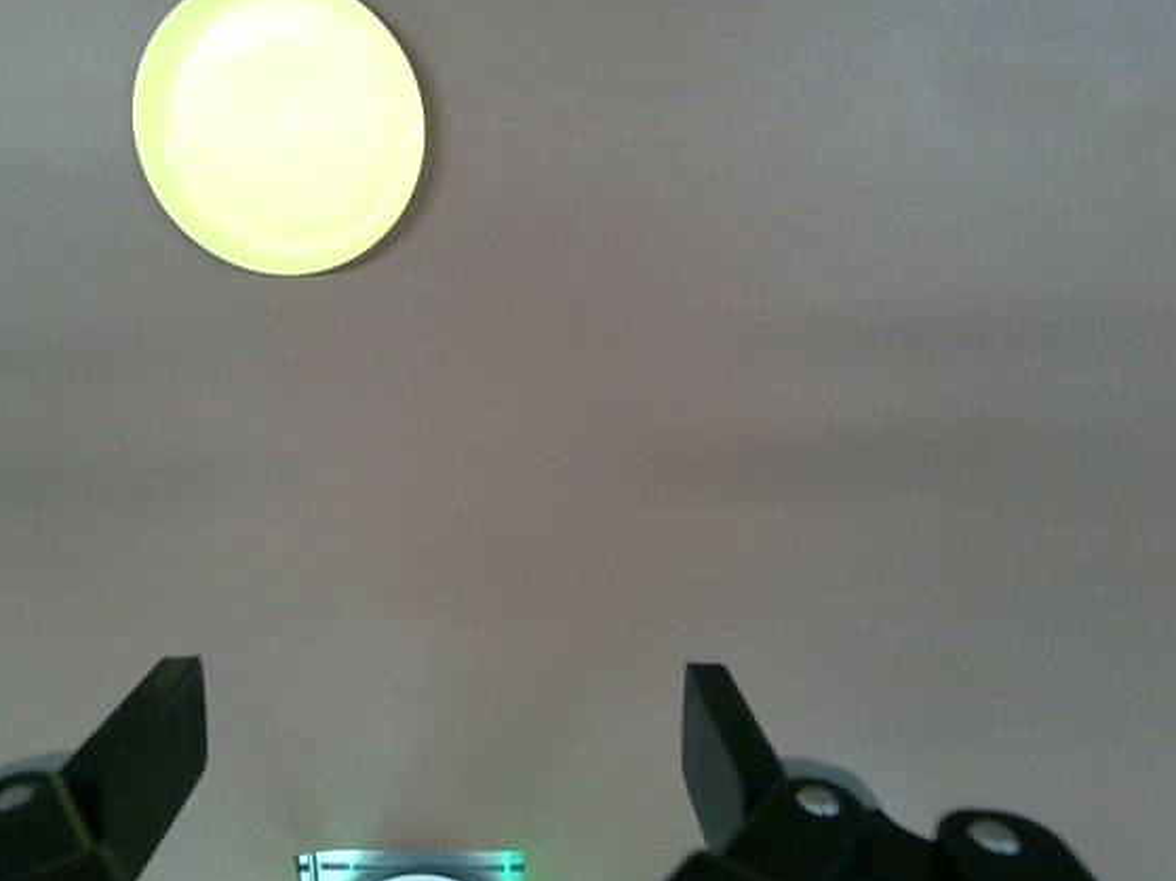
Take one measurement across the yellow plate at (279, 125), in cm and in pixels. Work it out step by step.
Actual size ≈ 18.5 cm
Opposite edges: (133, 122), (424, 122)
Size in the image = 424 - 133 = 291 px
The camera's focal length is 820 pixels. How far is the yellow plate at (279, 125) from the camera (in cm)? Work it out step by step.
Depth = focal length × actual size / size in the image = 820 × 18.5 / 291 = 52.1 cm
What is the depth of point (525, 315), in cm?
56.6
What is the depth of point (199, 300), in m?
0.56
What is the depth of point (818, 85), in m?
0.52
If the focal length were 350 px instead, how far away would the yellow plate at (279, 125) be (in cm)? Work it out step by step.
Depth = focal length × actual size / size in the image = 350 × 18.5 / 291 = 22.3 cm
